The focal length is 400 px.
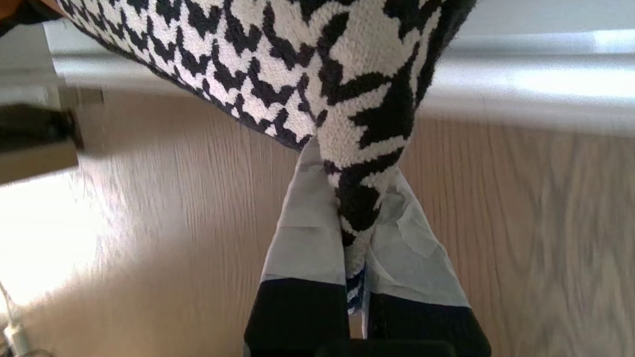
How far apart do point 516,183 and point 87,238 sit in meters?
0.721

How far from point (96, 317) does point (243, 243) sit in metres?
0.527

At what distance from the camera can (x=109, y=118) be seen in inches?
22.14

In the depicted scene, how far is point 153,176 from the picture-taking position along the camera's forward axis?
54.5 centimetres

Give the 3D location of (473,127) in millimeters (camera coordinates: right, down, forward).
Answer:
(114, -38, 295)

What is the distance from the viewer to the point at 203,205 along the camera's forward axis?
502 mm

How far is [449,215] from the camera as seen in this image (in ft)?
1.067

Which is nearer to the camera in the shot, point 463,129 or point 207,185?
point 463,129

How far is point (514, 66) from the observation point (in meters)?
0.223

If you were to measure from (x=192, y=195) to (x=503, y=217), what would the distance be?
1.193ft

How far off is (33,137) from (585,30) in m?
0.695

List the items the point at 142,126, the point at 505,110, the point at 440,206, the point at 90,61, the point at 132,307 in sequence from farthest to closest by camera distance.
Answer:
the point at 132,307 > the point at 142,126 > the point at 90,61 > the point at 440,206 > the point at 505,110

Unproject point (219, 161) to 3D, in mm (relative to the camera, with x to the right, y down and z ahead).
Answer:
(-115, -20, 462)

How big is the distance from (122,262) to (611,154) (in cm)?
68.3

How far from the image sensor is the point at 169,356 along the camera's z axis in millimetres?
672

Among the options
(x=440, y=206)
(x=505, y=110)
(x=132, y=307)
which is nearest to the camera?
(x=505, y=110)

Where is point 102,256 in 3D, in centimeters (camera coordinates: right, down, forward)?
(-39.0, 14.2, 70.8)

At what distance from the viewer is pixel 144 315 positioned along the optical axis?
0.681m

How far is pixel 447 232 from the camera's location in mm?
329

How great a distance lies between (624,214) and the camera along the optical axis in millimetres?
260

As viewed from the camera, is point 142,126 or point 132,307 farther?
point 132,307

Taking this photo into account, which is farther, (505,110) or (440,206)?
(440,206)
